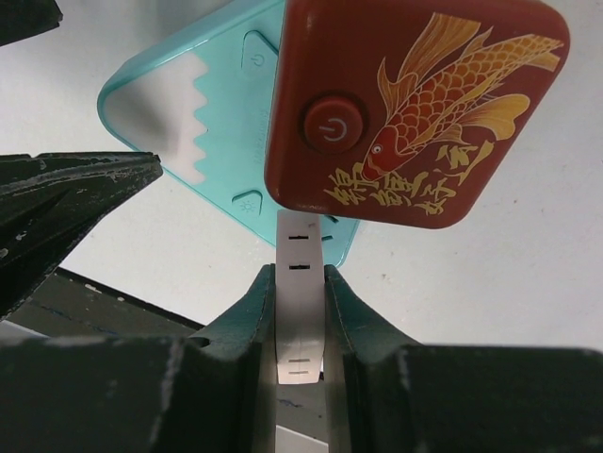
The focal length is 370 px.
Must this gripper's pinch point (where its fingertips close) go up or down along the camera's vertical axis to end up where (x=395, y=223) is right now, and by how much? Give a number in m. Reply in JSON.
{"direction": "up", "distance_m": 0.018}

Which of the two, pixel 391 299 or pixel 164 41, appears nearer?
pixel 164 41

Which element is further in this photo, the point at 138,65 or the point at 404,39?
the point at 138,65

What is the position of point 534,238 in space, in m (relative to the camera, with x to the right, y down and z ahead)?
(0.124, 0.005, 0.198)

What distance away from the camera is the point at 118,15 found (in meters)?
0.168

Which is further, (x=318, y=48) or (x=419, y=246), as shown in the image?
(x=419, y=246)

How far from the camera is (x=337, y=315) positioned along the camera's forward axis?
0.091m

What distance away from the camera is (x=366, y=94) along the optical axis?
2.79 inches

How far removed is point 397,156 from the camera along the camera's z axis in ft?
0.258

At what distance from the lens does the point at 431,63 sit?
65 millimetres

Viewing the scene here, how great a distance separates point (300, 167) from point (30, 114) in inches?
8.31

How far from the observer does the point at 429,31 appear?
6.1 centimetres

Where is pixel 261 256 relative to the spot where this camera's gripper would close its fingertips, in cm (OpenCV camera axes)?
(-2.9, 0.1, 9.9)

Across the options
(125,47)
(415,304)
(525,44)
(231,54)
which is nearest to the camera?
(525,44)

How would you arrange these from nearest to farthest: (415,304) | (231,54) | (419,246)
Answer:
(231,54) → (419,246) → (415,304)

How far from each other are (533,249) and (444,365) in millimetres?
205

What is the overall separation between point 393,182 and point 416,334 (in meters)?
0.213

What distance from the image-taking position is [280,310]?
0.314ft

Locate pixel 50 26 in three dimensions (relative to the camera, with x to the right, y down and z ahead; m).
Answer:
(-0.113, -0.090, 0.162)

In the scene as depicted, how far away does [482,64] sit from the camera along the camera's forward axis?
0.064 m

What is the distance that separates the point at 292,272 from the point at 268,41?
7.7 cm

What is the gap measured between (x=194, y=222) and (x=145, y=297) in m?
0.111

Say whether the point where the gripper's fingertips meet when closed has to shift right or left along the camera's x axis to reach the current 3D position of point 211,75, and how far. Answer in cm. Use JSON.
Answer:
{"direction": "left", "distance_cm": 3.2}

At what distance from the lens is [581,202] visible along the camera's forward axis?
0.180 m

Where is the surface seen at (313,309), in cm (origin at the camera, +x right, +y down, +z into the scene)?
(0.2, 2.1, 9.6)

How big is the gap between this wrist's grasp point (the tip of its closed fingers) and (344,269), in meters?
0.096

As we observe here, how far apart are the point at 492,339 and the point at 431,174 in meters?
0.222
